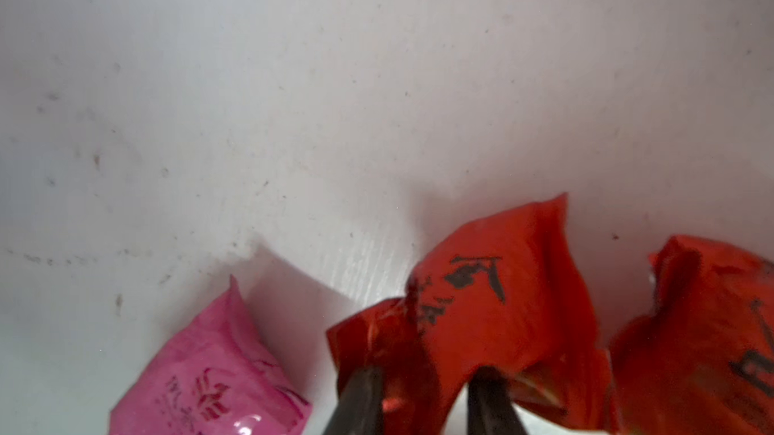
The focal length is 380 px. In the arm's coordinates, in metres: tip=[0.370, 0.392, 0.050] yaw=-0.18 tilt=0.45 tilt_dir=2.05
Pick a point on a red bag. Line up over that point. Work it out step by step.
Red bag: pixel (495, 305)
Going straight down, the gripper lands at: (438, 391)
Error right in the picture ~ 0.014 m
Error up in the picture ~ 0.024 m
Picture right, in the arm's axes = (cos(yaw), sin(yaw)) = (cos(-0.18), sin(-0.18)) = (0.984, -0.179)
Picture up, in the arm's axes = (-sin(yaw), cos(yaw)) = (0.179, 0.984)
Move = error right * picture right + error up * picture up = 0.014 * (0.984, -0.179) + 0.024 * (0.179, 0.984) = (0.018, 0.021) m
Target = tip + move = (0.370, 0.392) + (0.018, 0.021) = (0.388, 0.413) m
Length of the move = sqrt(0.018**2 + 0.021**2) = 0.028 m
Lined up before moving (within 0.02 m)? 0.028 >= 0.02, so no
